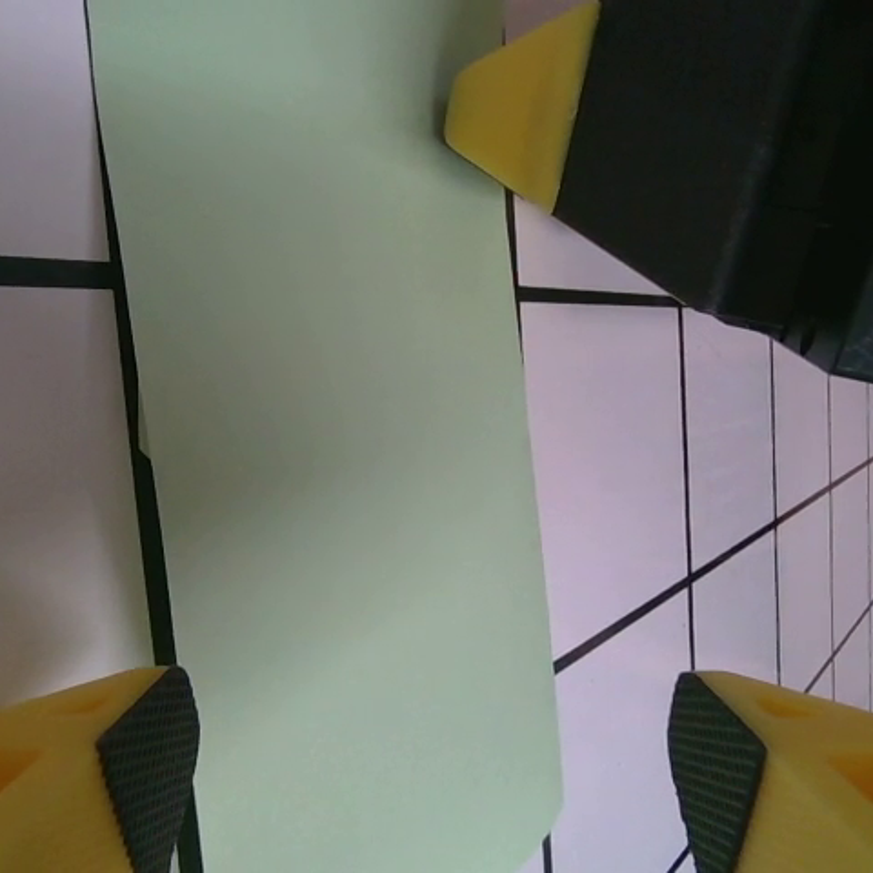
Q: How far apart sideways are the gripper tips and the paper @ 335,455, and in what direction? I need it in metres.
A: Left by 0.018 m
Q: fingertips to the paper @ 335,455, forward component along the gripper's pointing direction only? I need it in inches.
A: 2.1 in
